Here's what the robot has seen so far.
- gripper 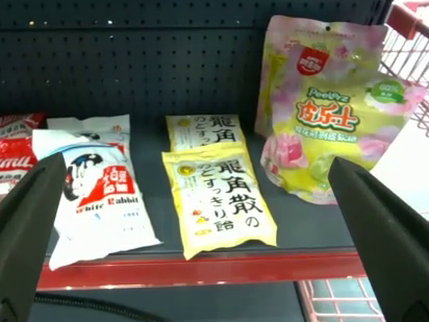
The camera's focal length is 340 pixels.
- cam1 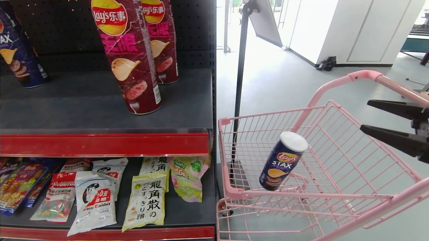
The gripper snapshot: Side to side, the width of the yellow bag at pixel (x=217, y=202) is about 11.3 centimeters.
